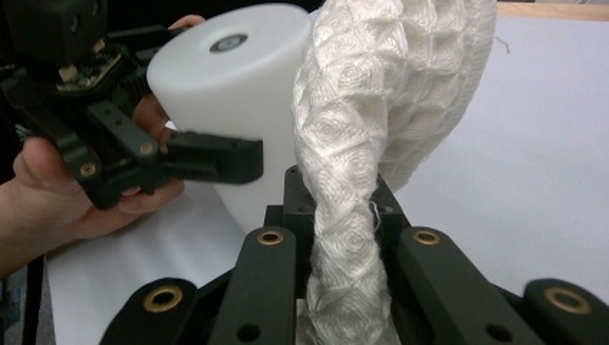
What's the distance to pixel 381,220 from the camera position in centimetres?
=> 7.9 cm
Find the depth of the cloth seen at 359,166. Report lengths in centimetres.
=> 7.4 cm
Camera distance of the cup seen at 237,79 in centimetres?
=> 12.7 cm
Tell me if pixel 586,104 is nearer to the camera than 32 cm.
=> Yes
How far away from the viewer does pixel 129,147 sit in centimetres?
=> 13.1 cm
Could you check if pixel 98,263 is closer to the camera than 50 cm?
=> Yes
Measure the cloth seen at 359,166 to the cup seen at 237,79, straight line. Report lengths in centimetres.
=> 7.5 cm
